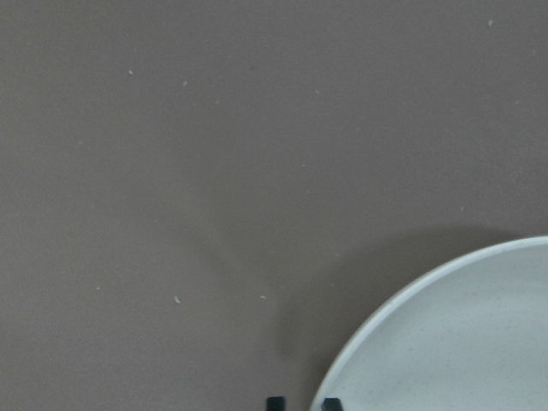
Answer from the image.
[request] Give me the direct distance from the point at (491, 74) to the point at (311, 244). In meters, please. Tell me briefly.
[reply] approx 0.105 m
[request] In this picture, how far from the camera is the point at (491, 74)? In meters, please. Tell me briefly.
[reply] The depth is 0.168 m.
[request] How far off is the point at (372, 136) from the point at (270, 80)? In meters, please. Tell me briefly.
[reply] They're about 0.048 m apart.
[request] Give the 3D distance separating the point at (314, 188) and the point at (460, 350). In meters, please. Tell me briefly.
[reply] Somewhere around 0.095 m.
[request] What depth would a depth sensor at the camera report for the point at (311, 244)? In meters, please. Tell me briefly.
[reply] The depth is 0.168 m.
